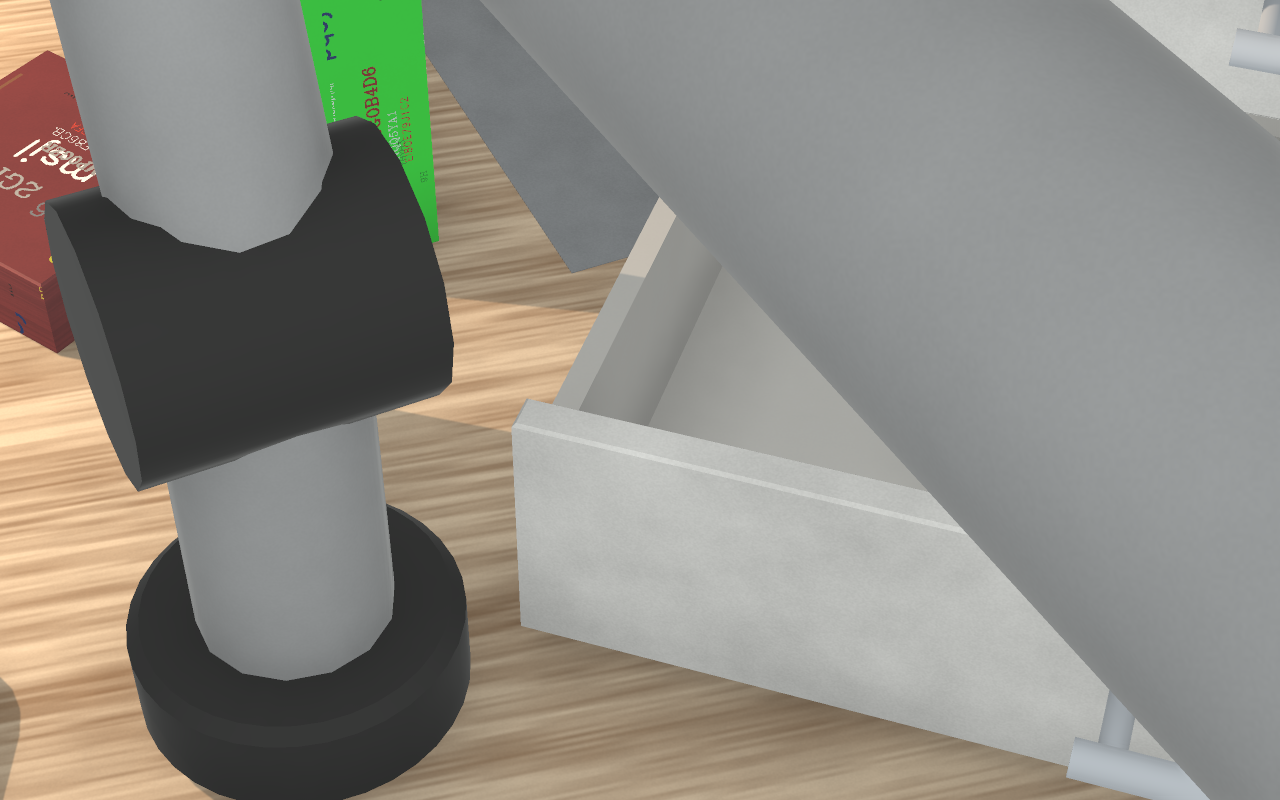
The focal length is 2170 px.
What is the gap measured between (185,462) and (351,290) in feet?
0.190

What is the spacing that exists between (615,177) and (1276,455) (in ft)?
2.040

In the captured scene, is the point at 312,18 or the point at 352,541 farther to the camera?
the point at 312,18

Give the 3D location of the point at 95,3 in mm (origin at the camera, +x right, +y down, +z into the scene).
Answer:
(-121, -88, 483)

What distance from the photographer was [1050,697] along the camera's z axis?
1.953 ft

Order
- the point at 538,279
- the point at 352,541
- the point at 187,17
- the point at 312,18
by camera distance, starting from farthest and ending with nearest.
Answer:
the point at 538,279 → the point at 312,18 → the point at 352,541 → the point at 187,17

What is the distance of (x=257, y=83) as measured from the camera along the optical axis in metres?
0.496

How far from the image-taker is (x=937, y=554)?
572 millimetres

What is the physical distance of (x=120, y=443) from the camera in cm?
53.6

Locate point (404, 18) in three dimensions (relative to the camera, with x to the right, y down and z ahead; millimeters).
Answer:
(-79, -127, 723)

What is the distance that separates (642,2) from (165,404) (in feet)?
0.869

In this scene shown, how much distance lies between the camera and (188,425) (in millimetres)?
508

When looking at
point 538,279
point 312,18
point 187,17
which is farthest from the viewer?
point 538,279

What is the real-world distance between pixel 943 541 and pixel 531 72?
367 millimetres

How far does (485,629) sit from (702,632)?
0.074 m

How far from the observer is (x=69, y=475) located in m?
0.705

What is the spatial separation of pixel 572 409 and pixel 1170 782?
0.185m

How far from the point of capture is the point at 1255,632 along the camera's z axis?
0.208 meters

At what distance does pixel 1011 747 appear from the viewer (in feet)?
2.016

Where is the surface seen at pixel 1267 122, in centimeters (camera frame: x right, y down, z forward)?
(23.8, -10.5, 82.3)

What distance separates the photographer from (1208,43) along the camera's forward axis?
0.667 metres

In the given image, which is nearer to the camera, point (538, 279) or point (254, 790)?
point (254, 790)
